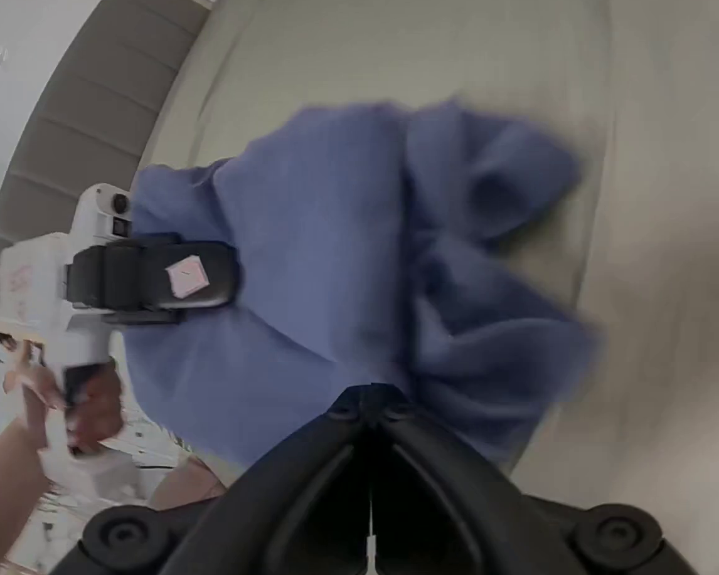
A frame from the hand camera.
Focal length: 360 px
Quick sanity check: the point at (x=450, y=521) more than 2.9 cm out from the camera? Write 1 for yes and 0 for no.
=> 1
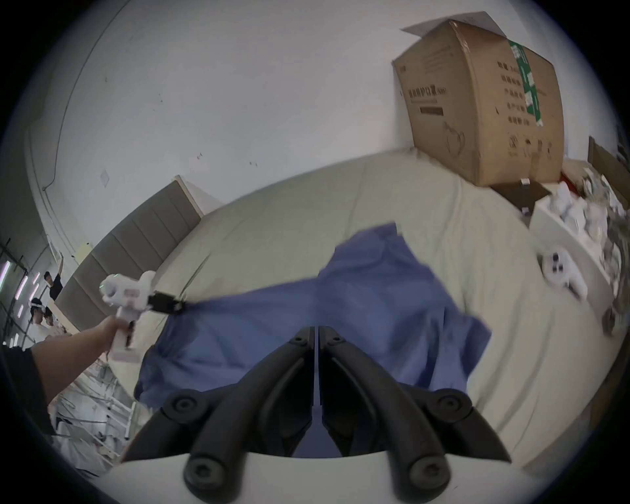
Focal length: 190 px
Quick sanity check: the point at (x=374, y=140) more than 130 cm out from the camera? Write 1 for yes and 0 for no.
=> 0
